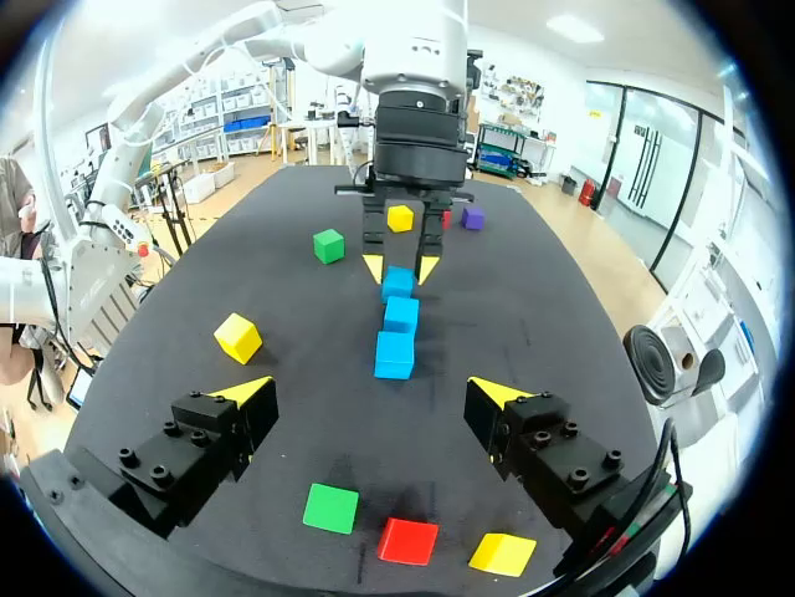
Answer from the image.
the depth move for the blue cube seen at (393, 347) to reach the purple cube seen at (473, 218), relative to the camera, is farther
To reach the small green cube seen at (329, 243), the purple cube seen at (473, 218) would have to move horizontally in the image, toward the left.
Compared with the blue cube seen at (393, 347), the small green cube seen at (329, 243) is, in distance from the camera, farther.
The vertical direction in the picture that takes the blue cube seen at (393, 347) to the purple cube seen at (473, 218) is up.
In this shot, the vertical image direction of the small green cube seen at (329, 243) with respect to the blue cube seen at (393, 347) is up.
